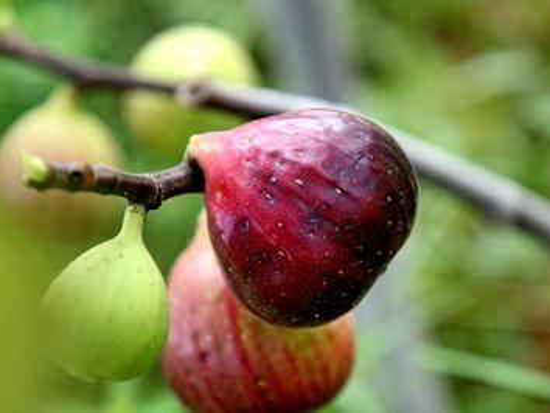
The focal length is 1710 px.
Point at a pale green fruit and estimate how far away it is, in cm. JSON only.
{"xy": [109, 308], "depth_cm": 36.1}
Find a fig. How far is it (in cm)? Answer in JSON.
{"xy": [305, 210], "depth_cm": 38.3}
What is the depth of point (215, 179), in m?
0.397
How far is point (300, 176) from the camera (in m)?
0.386
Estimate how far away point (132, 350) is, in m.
0.365
